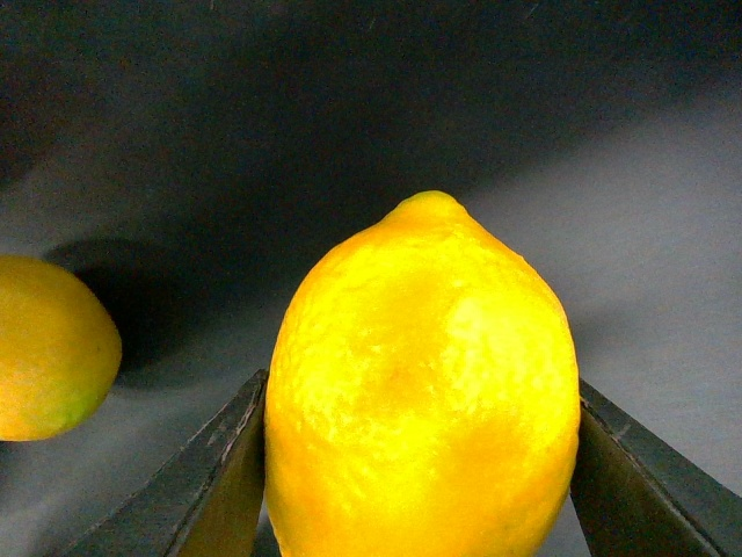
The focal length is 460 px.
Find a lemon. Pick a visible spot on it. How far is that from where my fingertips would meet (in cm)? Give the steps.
Where the fingertips would meet: at (407, 387), depth ≈ 10.0 cm
Lemon: at (423, 400), depth ≈ 6.8 cm
Ahead = object depth − fingertip depth = 6.8 − 10.0 = -3.2 cm
Right of the fingertips ≈ 0.0 cm
Down from the fingertips ≈ -0.5 cm
Distance = √(ahead² + right² + down²) = √((-3.2)² + 0.0² + (-0.5)²) = 3.2 cm
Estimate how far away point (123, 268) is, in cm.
20.9
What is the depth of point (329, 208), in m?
0.19
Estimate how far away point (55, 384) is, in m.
0.16
